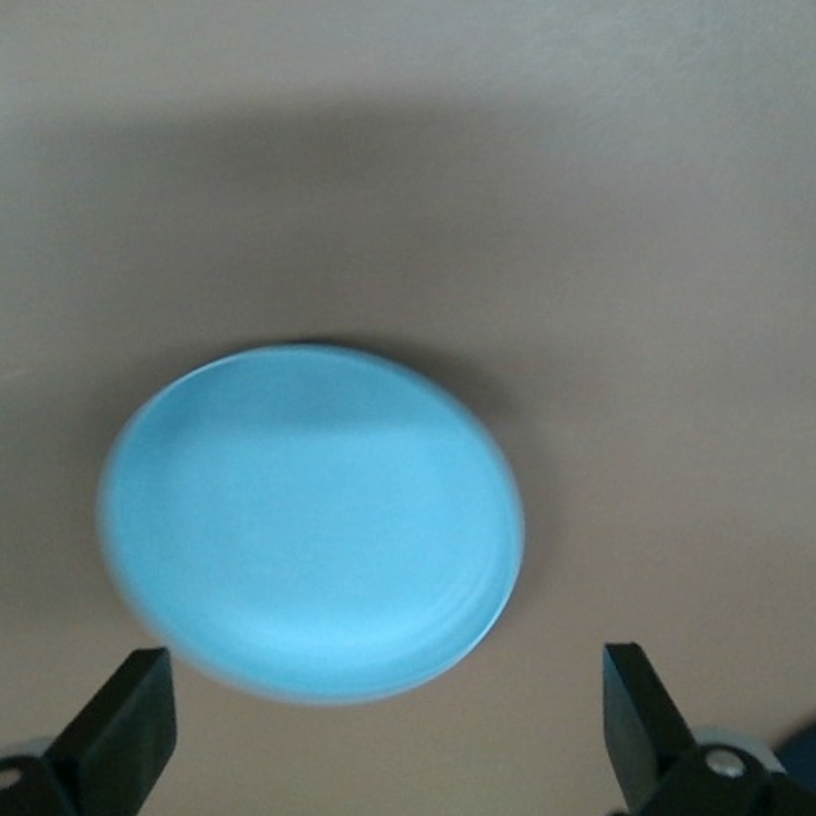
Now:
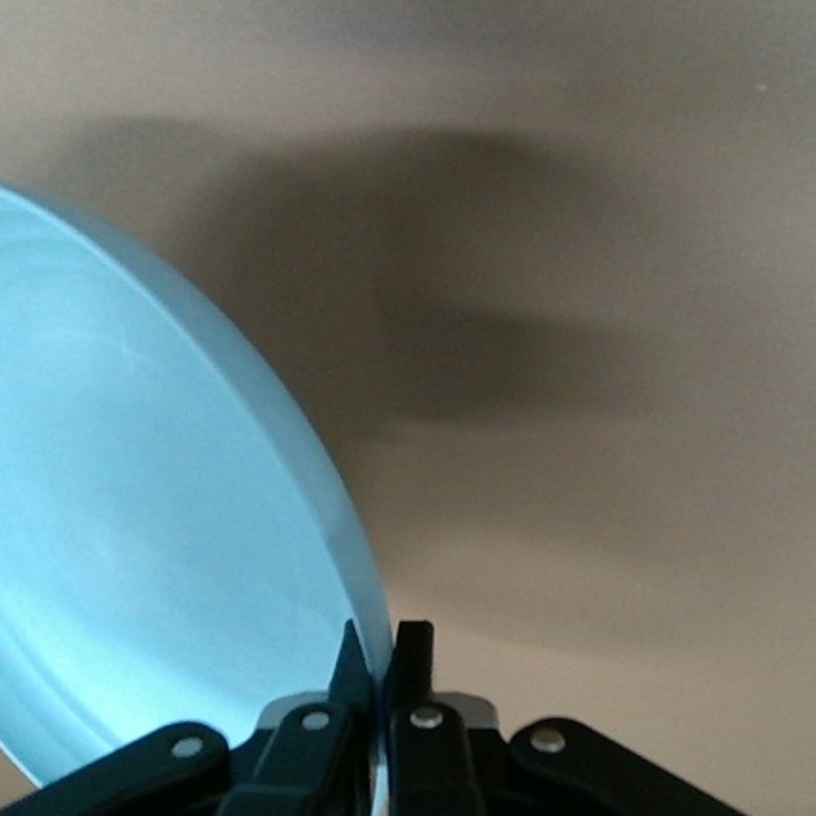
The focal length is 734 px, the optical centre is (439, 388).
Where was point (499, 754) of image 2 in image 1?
on the gripper
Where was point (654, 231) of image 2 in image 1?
[470, 306]
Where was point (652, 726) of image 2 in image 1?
[540, 675]
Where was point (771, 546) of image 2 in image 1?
[583, 503]
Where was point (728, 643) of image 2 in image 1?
[574, 586]
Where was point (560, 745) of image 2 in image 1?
on the gripper
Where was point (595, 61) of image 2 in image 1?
[420, 215]
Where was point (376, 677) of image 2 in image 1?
on the gripper
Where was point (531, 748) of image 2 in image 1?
on the gripper
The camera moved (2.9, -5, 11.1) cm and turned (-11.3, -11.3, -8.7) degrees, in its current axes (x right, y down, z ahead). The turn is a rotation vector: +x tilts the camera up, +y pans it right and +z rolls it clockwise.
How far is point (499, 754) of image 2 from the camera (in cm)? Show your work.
In image 1: it moves with the camera, so can't triangulate
Depth ≈ 11.4 cm
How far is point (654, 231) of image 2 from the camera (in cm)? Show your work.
In image 1: (470, 306)
Lens distortion: small
Without the rotation = (470, 306) rotated by (11.3, 11.3, 8.7) degrees = (647, 167)
Disparity in y = 167 - 231 = -64 px
Pixels from centre = 167 - 388 = -221 px
Depth = (focal length · move down - pixels from centre · move ahead) / disparity = (734 · (-5) - (-221) · 11.1) / (-64) = (-3670 - (-2453.1)) / (-64) = -1216.9 / (-64) = 19.0 cm
